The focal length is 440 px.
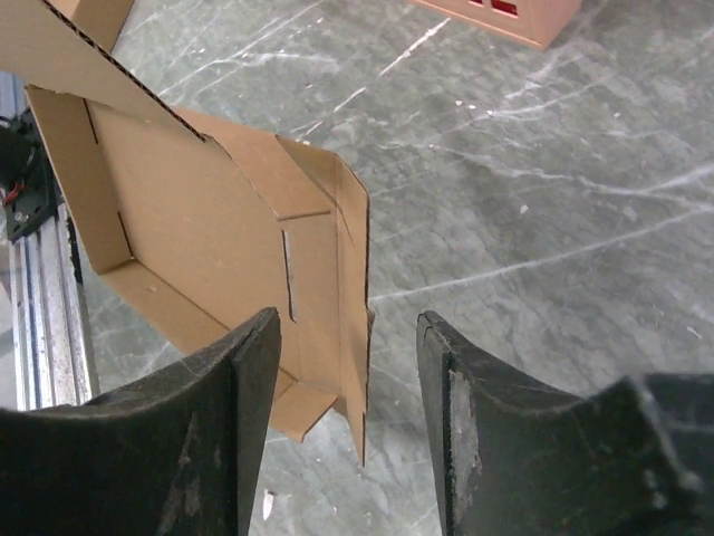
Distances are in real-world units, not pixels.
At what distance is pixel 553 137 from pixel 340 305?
178 mm

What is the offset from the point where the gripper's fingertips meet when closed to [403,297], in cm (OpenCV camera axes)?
(2.7, 0.3, 12.3)

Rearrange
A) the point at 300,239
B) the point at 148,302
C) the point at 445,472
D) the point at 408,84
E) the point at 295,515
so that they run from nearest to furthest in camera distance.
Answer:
the point at 445,472, the point at 300,239, the point at 295,515, the point at 148,302, the point at 408,84

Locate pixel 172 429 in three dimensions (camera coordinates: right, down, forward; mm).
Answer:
(-30, 26, 69)

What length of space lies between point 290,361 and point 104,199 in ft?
0.625

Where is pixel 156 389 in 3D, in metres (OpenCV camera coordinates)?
(-0.039, 0.023, 0.081)

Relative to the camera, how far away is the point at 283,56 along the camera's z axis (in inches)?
15.48

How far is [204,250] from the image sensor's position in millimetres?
251

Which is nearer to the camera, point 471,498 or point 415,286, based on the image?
point 471,498

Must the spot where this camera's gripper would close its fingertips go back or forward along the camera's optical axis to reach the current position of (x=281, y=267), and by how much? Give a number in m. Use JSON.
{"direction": "forward", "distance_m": 0.052}

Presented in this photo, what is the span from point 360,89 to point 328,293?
218 millimetres

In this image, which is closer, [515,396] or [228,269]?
[515,396]

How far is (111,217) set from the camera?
1.020 ft

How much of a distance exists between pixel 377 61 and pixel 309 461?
292 mm

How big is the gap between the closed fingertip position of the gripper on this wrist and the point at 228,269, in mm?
116

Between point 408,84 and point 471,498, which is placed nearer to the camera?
point 471,498

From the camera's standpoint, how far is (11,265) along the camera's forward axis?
0.474 m

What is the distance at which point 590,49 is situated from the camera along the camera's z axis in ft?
0.888

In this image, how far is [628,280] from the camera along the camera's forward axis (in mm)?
223

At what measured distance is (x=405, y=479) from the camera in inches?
9.36

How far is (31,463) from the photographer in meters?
0.045

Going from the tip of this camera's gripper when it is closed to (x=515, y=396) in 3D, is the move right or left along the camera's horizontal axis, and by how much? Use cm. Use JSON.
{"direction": "right", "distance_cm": 2.9}

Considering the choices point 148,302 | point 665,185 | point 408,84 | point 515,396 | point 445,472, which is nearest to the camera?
point 515,396

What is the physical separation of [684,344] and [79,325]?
1.489ft

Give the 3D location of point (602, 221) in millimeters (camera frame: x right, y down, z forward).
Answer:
(129, -23, 237)

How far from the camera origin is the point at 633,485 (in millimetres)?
38
